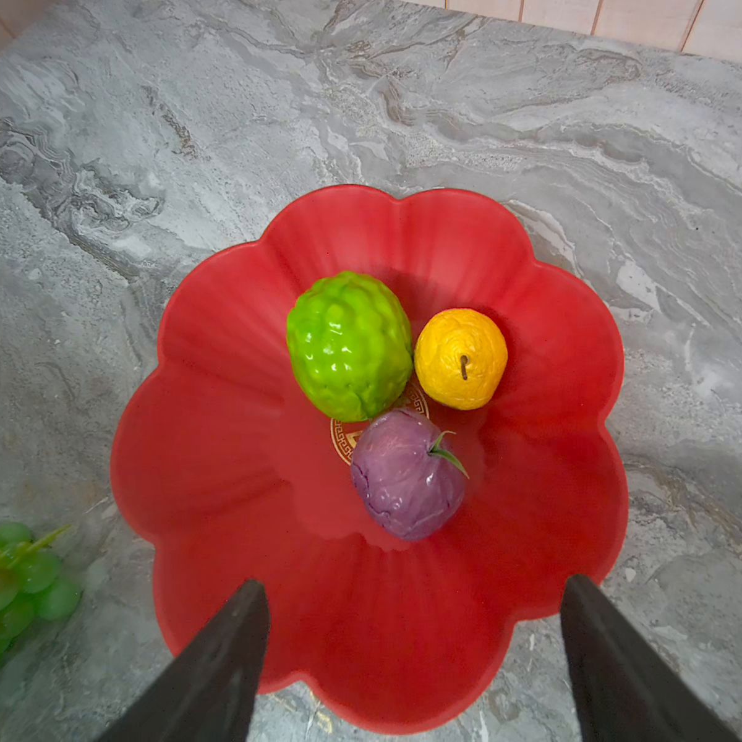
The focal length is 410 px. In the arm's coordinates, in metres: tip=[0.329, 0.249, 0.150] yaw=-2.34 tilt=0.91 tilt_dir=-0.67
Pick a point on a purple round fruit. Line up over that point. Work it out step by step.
Purple round fruit: pixel (406, 475)
Spot straight below the gripper: (437, 584)
Gap right in the picture ≈ -0.010 m
Gap up in the picture ≈ 0.042 m
Picture right, in the arm's axes = (cos(yaw), sin(yaw)) = (cos(-2.34), sin(-2.34)) = (-0.696, -0.718)
Picture up, in the arm's axes = (-sin(yaw), cos(yaw)) = (0.718, -0.696)
Move = gap right × picture right + gap up × picture up = -0.010 × (-0.696, -0.718) + 0.042 × (0.718, -0.696) = (0.037, -0.022) m
New position = tip + move = (0.329, 0.249) + (0.037, -0.022) = (0.366, 0.227) m
Length of the move = √(0.037² + (-0.022)²) = 0.043 m
Lined up already (within 0.02 m)? 0.043 ≥ 0.02, so no
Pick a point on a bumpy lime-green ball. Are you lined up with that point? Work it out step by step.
Bumpy lime-green ball: pixel (349, 347)
Spot straight below the gripper: (437, 584)
Gap right in the picture ≈ -0.035 m
Gap up in the picture ≈ 0.096 m
Picture right, in the arm's axes = (cos(yaw), sin(yaw)) = (cos(-2.34), sin(-2.34)) = (-0.696, -0.718)
Picture up, in the arm's axes = (-sin(yaw), cos(yaw)) = (0.718, -0.696)
Move = gap right × picture right + gap up × picture up = -0.035 × (-0.696, -0.718) + 0.096 × (0.718, -0.696) = (0.093, -0.042) m
New position = tip + move = (0.329, 0.249) + (0.093, -0.042) = (0.422, 0.207) m
Length of the move = √(0.093² + (-0.042)²) = 0.102 m
Lined up (within 0.02 m)? 0.102 ≥ 0.02, so no
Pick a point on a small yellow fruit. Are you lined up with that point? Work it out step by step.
Small yellow fruit: pixel (460, 359)
Spot straight below the gripper: (437, 584)
Gap right in the picture ≈ 0.017 m
Gap up in the picture ≈ 0.090 m
Picture right, in the arm's axes = (cos(yaw), sin(yaw)) = (cos(-2.34), sin(-2.34)) = (-0.696, -0.718)
Picture up, in the arm's axes = (-sin(yaw), cos(yaw)) = (0.718, -0.696)
Move = gap right × picture right + gap up × picture up = 0.017 × (-0.696, -0.718) + 0.090 × (0.718, -0.696) = (0.053, -0.075) m
New position = tip + move = (0.329, 0.249) + (0.053, -0.075) = (0.382, 0.174) m
Length of the move = √(0.053² + (-0.075)²) = 0.092 m
Lined up (within 0.02 m)? 0.092 ≥ 0.02, so no
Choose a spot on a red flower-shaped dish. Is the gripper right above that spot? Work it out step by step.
Red flower-shaped dish: pixel (230, 418)
Spot straight below the gripper: (437, 584)
Gap right in the picture ≈ -0.118 m
Gap up in the picture ≈ 0.083 m
Picture right, in the arm's axes = (cos(yaw), sin(yaw)) = (cos(-2.34), sin(-2.34)) = (-0.696, -0.718)
Picture up, in the arm's axes = (-sin(yaw), cos(yaw)) = (0.718, -0.696)
Move = gap right × picture right + gap up × picture up = -0.118 × (-0.696, -0.718) + 0.083 × (0.718, -0.696) = (0.142, 0.027) m
New position = tip + move = (0.329, 0.249) + (0.142, 0.027) = (0.471, 0.276) m
Length of the move = √(0.142² + 0.027²) = 0.145 m
Lined up (within 0.02 m)? 0.145 ≥ 0.02, so no
